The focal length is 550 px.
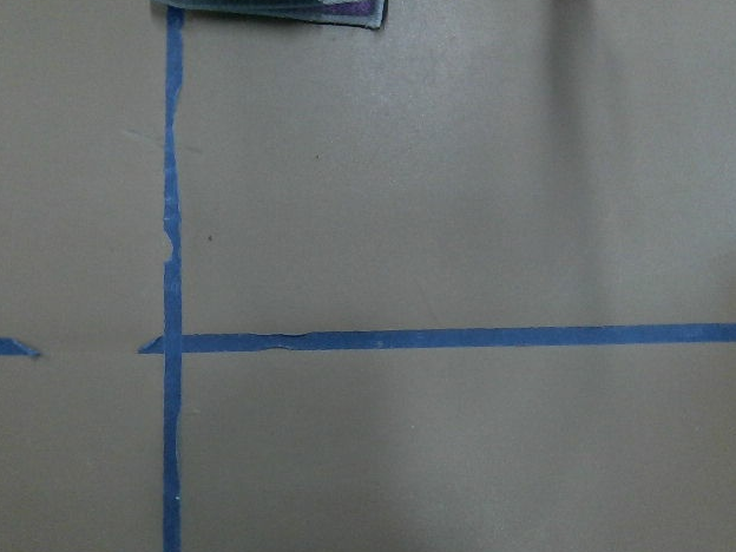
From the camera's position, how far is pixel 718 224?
0.964ft

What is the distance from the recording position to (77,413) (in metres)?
0.302

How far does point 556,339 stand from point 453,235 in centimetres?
7.9

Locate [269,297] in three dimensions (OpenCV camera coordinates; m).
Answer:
(-0.054, 0.012, 0.301)

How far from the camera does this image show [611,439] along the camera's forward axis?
0.956ft

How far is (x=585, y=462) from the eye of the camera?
0.956 ft

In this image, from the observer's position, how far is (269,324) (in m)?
0.300

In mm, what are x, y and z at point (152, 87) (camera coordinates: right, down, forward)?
(-121, -106, 308)

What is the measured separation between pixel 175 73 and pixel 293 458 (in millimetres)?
224

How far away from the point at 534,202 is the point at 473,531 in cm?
18.1

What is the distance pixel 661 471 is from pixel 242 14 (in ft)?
1.115

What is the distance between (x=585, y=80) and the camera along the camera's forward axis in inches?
11.80

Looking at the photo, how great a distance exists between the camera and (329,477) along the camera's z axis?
296mm

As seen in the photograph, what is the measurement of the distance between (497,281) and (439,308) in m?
0.035

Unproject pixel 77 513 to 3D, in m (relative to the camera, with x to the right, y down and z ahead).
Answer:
(-0.159, 0.130, 0.299)

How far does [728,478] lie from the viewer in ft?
0.946

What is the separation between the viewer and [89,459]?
30.0 cm

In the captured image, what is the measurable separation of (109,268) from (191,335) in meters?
0.060
